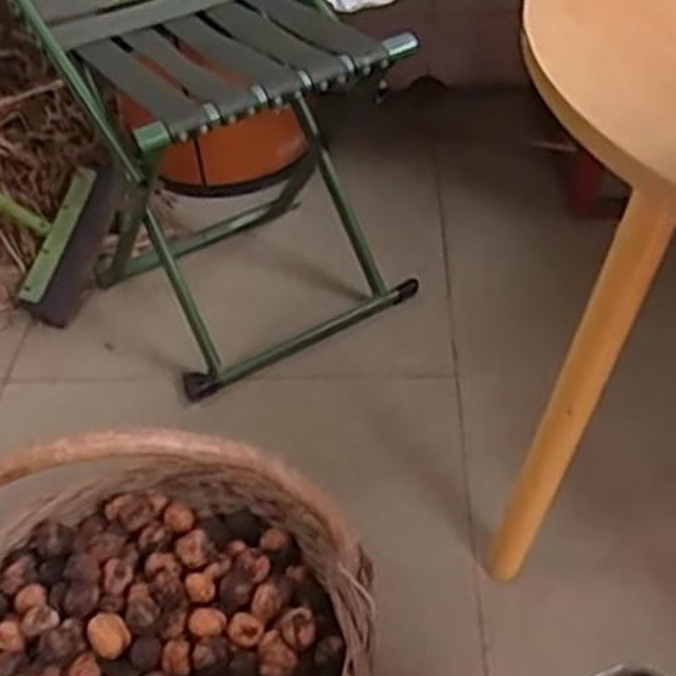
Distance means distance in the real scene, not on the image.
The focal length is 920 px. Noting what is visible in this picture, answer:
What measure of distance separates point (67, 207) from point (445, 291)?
642 mm

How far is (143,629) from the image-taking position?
79.6cm

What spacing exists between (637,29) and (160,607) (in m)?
0.598

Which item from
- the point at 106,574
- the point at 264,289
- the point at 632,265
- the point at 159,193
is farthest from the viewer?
the point at 159,193

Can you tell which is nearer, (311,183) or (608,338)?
(608,338)

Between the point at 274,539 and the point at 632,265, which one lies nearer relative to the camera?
the point at 632,265

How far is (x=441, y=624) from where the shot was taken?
0.939m

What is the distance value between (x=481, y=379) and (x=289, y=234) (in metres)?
0.428

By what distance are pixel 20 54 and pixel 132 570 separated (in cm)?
117.2

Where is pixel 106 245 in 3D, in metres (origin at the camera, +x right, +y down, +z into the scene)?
(-0.373, -0.148, 1.462)

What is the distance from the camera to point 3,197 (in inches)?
58.99

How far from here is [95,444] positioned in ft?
2.088

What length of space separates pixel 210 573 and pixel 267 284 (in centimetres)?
61.5

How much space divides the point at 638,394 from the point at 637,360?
0.043 meters

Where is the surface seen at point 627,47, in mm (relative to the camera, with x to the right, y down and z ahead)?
(151, -153, 494)

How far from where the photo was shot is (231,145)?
1557 millimetres

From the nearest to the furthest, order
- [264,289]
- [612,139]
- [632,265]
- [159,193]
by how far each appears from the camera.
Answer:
[612,139], [632,265], [264,289], [159,193]

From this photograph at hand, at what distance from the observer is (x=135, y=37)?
119.9cm

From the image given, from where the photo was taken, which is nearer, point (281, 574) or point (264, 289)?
point (281, 574)

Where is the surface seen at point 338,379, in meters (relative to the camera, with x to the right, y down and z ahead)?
(-0.002, 0.055, 1.233)

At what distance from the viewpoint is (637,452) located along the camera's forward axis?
105.5cm

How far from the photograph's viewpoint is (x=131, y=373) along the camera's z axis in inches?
49.49

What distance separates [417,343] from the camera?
126.6 cm
